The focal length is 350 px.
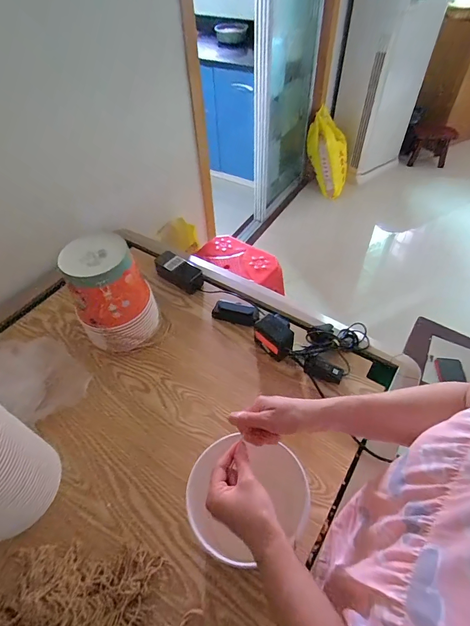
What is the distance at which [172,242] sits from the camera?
1.32m

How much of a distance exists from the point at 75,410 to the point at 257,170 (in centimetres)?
207.0

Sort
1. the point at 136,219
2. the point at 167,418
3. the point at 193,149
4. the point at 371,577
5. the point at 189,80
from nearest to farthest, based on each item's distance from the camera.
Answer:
the point at 371,577, the point at 167,418, the point at 189,80, the point at 193,149, the point at 136,219

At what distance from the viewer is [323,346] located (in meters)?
0.74

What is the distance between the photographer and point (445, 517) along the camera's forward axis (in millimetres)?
281

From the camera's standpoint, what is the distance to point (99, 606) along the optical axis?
476 mm

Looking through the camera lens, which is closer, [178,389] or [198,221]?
[178,389]

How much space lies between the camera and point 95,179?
149.1 cm

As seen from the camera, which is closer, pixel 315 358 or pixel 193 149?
pixel 315 358

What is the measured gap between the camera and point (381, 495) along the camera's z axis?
390mm

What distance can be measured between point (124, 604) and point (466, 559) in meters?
0.46

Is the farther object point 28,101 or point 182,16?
point 28,101

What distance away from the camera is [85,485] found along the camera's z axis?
0.61m

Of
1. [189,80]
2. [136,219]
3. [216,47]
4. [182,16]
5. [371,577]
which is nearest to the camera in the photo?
[371,577]

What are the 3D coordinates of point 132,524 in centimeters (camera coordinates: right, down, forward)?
(-16.5, 34.0, 56.7)

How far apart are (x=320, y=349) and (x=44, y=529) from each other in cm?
57.9

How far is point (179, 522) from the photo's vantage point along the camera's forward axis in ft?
1.87

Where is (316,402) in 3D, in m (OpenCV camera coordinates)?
(0.104, 0.114, 0.452)

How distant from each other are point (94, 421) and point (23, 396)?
0.14m

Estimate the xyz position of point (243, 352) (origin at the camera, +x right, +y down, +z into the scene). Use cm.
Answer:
(1.9, 8.8, 77.9)

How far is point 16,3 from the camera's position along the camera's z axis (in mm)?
1107

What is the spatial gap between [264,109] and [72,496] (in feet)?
6.83

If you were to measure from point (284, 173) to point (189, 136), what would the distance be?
1046 mm
